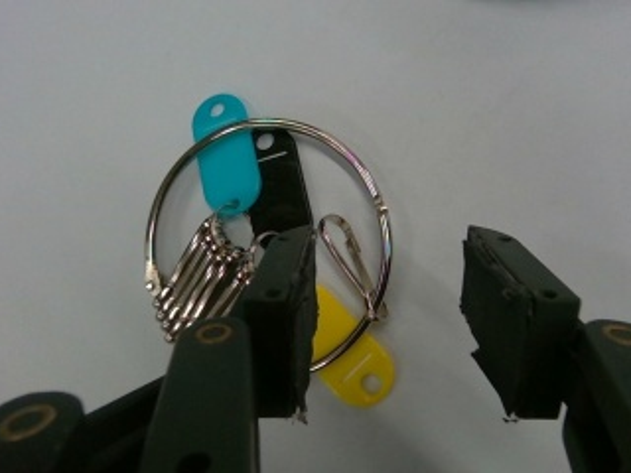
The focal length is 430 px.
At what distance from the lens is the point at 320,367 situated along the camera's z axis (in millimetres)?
141

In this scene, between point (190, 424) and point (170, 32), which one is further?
point (170, 32)

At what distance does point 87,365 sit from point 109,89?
108mm

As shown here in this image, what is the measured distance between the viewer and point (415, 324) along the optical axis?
0.465 ft

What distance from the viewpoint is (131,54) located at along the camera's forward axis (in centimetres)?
18.0

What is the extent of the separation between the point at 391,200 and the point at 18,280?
14.7 cm

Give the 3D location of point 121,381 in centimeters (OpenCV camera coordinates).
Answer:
(-7.0, 5.3, 16.2)

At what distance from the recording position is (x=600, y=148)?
13.6cm

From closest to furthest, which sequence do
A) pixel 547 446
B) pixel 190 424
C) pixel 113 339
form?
1. pixel 190 424
2. pixel 547 446
3. pixel 113 339

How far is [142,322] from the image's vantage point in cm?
16.3

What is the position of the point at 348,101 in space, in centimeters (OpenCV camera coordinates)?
(1.2, -5.0, 15.7)

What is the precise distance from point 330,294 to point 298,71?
0.277 ft

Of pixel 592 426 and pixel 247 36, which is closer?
pixel 592 426

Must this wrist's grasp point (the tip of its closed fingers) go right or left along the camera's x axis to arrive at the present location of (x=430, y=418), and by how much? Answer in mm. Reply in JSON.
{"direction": "right", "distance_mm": 19}

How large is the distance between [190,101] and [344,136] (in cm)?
6.3

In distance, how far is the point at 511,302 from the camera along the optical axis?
0.073m

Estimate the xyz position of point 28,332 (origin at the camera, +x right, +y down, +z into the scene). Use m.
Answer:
(-0.109, 0.037, 0.173)

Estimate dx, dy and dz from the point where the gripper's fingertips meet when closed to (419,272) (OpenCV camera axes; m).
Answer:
(0.016, 0.006, 0.032)

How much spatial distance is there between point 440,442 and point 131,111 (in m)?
0.167

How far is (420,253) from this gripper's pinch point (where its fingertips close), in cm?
3.7

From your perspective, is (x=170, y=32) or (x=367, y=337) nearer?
(x=367, y=337)

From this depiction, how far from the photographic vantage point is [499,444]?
0.131 metres

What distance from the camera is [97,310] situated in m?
0.168

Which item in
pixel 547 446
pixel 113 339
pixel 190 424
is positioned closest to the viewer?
pixel 190 424

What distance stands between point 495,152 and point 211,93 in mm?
109

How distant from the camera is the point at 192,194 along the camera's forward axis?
0.540 ft

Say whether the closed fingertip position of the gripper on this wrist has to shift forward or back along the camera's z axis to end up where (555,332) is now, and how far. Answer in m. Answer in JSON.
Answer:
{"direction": "back", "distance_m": 0.044}
